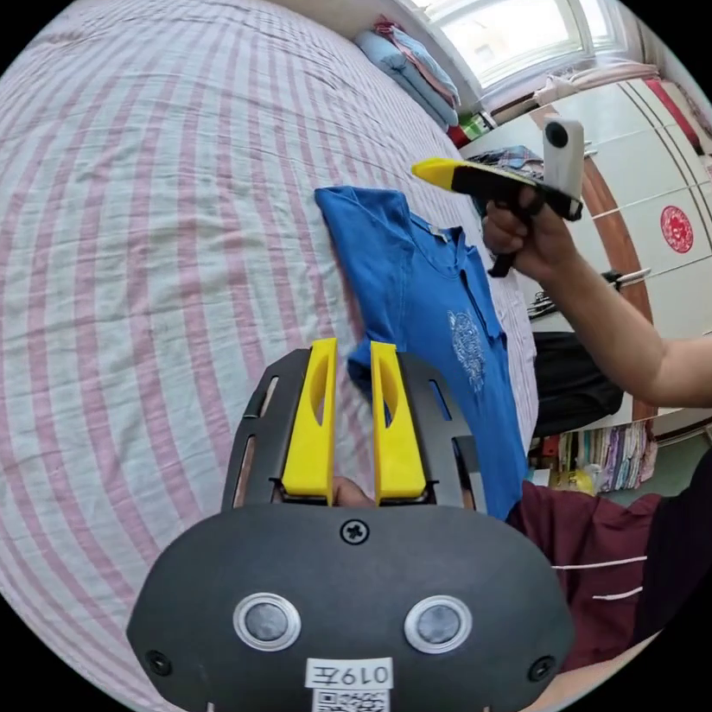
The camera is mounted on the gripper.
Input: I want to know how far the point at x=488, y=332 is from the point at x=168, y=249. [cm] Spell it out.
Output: One hundred ten centimetres.
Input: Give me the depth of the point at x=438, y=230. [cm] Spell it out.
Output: Seventy-eight centimetres.
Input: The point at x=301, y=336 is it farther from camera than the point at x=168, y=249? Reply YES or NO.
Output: YES.
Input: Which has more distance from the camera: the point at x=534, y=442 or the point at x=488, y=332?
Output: The point at x=534, y=442.
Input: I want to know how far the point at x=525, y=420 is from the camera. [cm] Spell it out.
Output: One hundred thirty-one centimetres.
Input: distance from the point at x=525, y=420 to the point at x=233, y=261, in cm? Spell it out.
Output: One hundred seventy centimetres.
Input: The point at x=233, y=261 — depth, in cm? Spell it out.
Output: Thirty-one centimetres.
